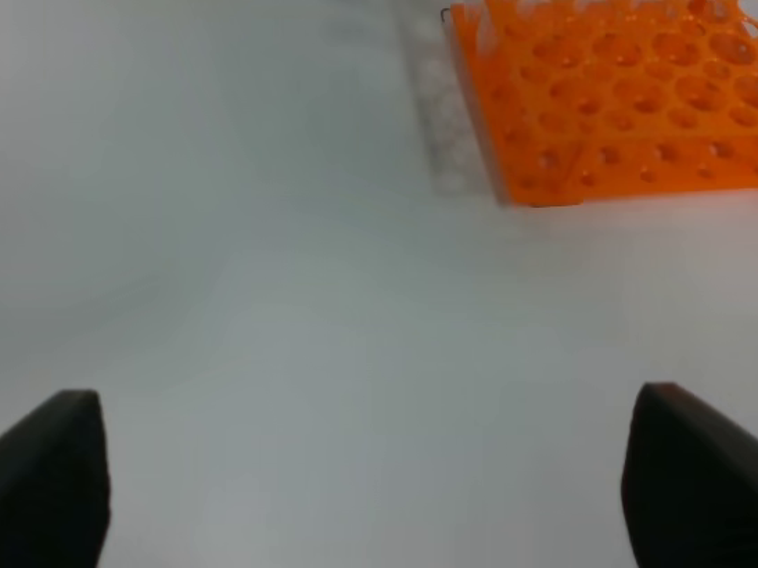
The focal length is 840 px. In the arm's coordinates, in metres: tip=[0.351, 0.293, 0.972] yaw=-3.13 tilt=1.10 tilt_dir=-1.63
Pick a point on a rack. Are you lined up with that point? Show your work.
Rack: at (617, 97)
Spot straight below the gripper: below the image
Offset right in the image ≈ 0.169 m
Offset up in the image ≈ 0.295 m
Image right, in the arm's axes = (cos(yaw), sin(yaw)) = (cos(-3.13), sin(-3.13)) = (-1.000, -0.012)
Image up, in the arm's axes = (-sin(yaw), cos(yaw)) = (0.012, -1.000)
Move = offset right · image right + offset up · image up = 0.169 · (-1.000, -0.012) + 0.295 · (0.012, -1.000) = (-0.165, -0.297) m
New position = tip + move = (0.351, 0.293) + (-0.165, -0.297) = (0.186, -0.004) m
Distance to move = √((-0.165)² + (-0.297)²) = 0.340 m
Lined up (within 0.02 m)? 0.340 ≥ 0.02, so no
